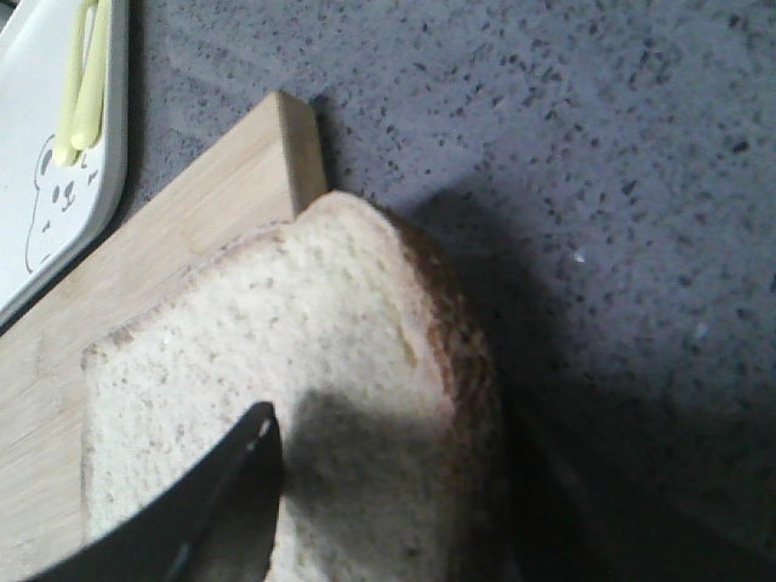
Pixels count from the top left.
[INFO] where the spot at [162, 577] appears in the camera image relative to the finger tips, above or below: below
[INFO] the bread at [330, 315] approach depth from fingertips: 2 centimetres
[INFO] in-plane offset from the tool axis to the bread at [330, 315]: left 1 centimetre and up 2 centimetres
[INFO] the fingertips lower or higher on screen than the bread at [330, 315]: lower
